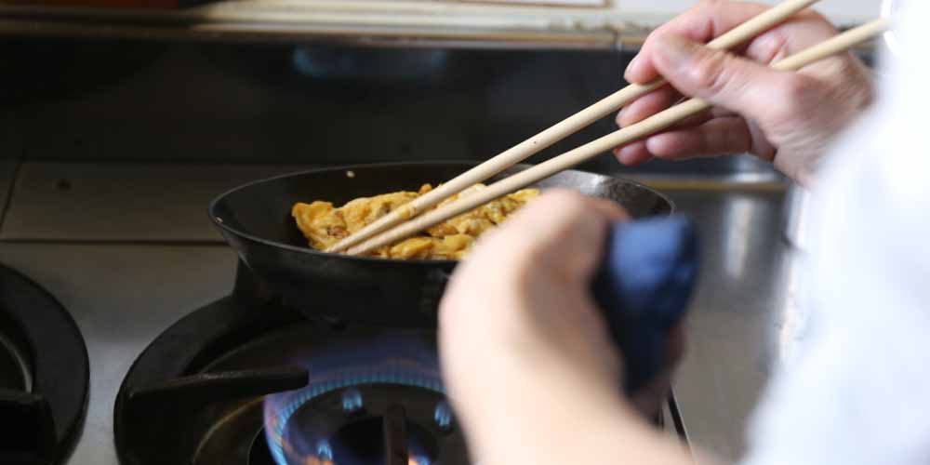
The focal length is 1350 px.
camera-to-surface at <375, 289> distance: 646 millimetres.
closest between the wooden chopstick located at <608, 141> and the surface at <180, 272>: The wooden chopstick located at <608, 141>.
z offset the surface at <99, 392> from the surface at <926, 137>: 301 millimetres.
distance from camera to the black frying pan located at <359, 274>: 640 millimetres.
